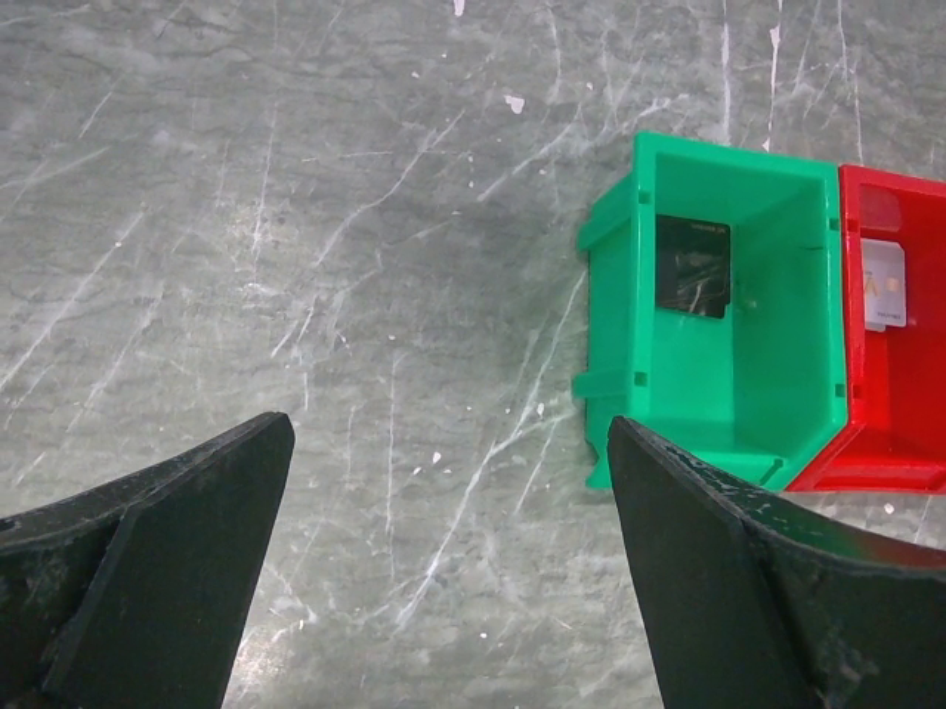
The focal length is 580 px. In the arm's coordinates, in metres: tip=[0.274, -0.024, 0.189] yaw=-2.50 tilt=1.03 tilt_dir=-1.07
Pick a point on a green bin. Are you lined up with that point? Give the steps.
Green bin: pixel (741, 383)
Where the gripper would land, going straight down: (405, 436)
Gap right in the image ≈ 0.208 m
Gap up in the image ≈ 0.034 m
Image right, in the arm's axes = (cos(yaw), sin(yaw)) = (cos(-2.50), sin(-2.50)) = (-0.801, -0.598)
Image up, in the arm's axes = (-sin(yaw), cos(yaw)) = (0.598, -0.801)
Move = gap right × image right + gap up × image up = 0.208 × (-0.801, -0.598) + 0.034 × (0.598, -0.801) = (-0.146, -0.152) m
New position = tip + move = (0.274, -0.024) + (-0.146, -0.152) = (0.128, -0.176) m
Distance to move = √((-0.146)² + (-0.152)²) = 0.211 m
Lined up (within 0.02 m)? 0.211 ≥ 0.02, so no
